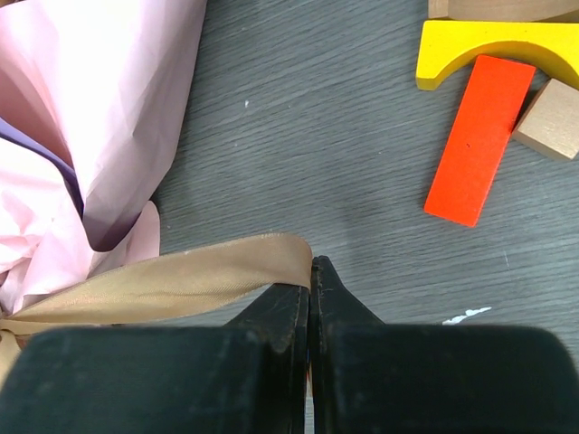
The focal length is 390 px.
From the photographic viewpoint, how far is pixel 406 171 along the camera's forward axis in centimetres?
19.8

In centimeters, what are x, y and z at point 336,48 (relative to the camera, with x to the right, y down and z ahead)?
(2.5, -8.9, 20.5)

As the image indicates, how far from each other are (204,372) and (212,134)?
21.7 cm

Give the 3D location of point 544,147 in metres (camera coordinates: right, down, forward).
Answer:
(0.108, -0.029, 0.157)

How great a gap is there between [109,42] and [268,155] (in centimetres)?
9.9

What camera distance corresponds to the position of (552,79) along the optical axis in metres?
0.150

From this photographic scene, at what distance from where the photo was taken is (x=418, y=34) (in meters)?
0.190

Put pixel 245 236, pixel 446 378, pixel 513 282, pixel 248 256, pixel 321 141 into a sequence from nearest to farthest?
1. pixel 446 378
2. pixel 248 256
3. pixel 513 282
4. pixel 321 141
5. pixel 245 236

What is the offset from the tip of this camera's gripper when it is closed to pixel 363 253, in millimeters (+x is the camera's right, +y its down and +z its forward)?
(32, 2, 61)

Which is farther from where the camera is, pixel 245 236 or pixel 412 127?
pixel 245 236

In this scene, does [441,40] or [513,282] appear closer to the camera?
[441,40]

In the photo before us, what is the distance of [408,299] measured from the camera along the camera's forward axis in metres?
0.204

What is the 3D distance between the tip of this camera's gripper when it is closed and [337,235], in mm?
68

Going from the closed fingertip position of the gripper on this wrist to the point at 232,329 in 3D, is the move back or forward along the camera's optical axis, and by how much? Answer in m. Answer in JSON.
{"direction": "back", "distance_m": 0.115}

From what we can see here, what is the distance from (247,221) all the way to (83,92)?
111 mm

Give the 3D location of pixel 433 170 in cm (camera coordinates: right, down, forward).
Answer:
(7.3, -2.4, 19.3)

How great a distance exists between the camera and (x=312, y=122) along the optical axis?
21.3cm

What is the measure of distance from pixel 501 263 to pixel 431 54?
0.105 meters

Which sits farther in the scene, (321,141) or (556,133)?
(321,141)

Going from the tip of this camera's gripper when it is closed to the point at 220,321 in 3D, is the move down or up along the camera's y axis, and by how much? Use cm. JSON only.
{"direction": "down", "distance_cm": 4.7}

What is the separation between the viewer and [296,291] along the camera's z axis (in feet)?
0.338

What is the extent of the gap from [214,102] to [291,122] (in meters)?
0.050

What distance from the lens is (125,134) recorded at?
0.156m

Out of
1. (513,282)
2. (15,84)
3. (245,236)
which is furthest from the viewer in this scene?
(245,236)

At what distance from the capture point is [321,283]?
0.109 metres

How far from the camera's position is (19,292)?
173 millimetres

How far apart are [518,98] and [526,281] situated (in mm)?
87
